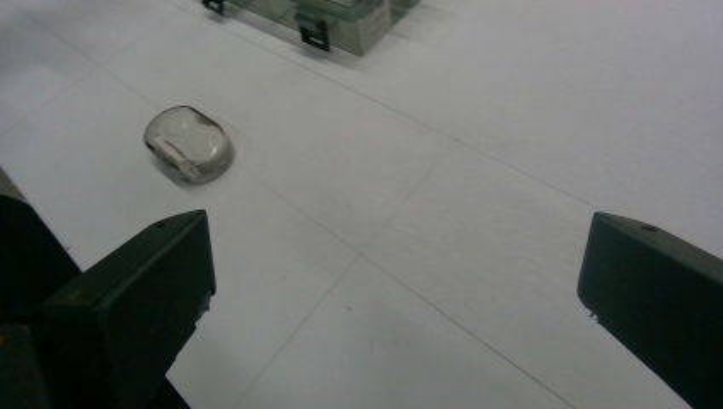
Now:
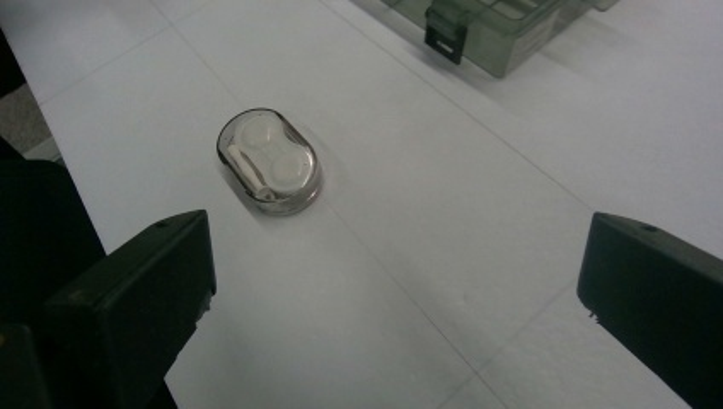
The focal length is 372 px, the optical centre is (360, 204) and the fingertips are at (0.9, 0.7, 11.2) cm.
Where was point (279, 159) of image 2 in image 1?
[195, 139]
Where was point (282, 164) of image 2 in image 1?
[197, 141]
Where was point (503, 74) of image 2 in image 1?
[362, 51]
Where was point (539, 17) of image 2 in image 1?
[372, 4]
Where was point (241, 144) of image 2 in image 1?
[164, 134]
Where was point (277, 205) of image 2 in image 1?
[198, 174]
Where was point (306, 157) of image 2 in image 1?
[215, 133]
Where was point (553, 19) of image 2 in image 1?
[387, 5]
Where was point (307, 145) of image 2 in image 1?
[216, 125]
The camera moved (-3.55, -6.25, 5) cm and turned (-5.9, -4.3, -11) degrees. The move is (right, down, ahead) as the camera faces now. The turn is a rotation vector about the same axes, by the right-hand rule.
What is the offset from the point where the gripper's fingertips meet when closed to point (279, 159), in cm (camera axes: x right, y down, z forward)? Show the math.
Same point in image 1: (195, 139)
Lens distortion: small
Corrected for the turn = (195, 139) rotated by (5.9, 4.3, 11) degrees = (242, 73)
Shift in y = 73 − 159 = -86 px
Pixels from centre = 73 − 204 = -131 px
Depth = (focal length × move down − pixels from centre × move ahead) ÷ shift = (372 × (-6.25) − (-131) × 5) ÷ (-86) = (-2325 − (-655)) ÷ (-86) = -1670 ÷ (-86) = 19.4 cm
Right of the camera = (x − centre x) × depth ÷ focal length = (279 − 360) × 19.4 ÷ 372 = -4.2 cm
Down from the camera = (y − centre y) × depth ÷ focal length = (159 − 204) × 19.4 ÷ 372 = -2.3 cm
From the fingertips = (right, down, depth) − fingertips = (-4.2, -2.3, 19.4) − (0.9, 0.7, 11.2) = (-5.1, -3.0, 8.2) cm
Between the fingers? no
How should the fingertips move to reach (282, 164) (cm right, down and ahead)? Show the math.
Same point in image 1: (197, 141)
Lens distortion: small
Corrected for the turn = (197, 141) rotated by (5.9, 4.3, 11) degrees = (244, 76)
Shift in y = 76 − 164 = -88 px
Pixels from centre = 76 − 204 = -128 px
Depth = (focal length × move down − pixels from centre × move ahead) ÷ shift = (372 × (-6.25) − (-128) × 5) ÷ (-88) = (-2325 − (-640)) ÷ (-88) = -1685 ÷ (-88) = 19.1 cm
Right of the camera = (x − centre x) × depth ÷ focal length = (282 − 360) × 19.1 ÷ 372 = -4.0 cm
Down from the camera = (y − centre y) × depth ÷ focal length = (164 − 204) × 19.1 ÷ 372 = -2.1 cm
From the fingertips = (right, down, depth) − fingertips = (-4.0, -2.1, 19.1) − (0.9, 0.7, 11.2) = (-4.9, -2.8, 7.9) cm
Between the fingers? no
